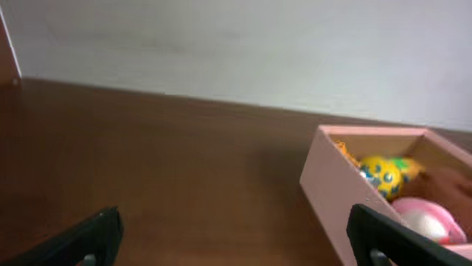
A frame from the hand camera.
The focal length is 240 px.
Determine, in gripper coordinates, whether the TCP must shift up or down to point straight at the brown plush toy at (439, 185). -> down
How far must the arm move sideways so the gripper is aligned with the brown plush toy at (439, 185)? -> right 248 mm
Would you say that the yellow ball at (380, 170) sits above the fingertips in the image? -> yes
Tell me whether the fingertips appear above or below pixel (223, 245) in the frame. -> above
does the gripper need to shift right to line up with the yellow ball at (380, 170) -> yes
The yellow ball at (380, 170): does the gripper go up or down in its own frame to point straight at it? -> down
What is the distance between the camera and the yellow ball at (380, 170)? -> approx. 331 mm
